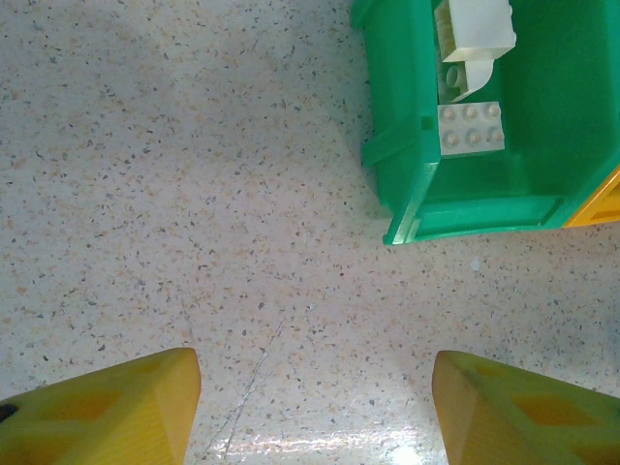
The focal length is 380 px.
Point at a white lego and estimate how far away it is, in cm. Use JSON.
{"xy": [470, 126], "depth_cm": 23.7}
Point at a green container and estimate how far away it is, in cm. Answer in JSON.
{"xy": [554, 86], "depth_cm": 22.8}
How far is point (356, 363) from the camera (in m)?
0.242
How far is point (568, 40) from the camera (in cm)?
21.5
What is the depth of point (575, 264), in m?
0.280
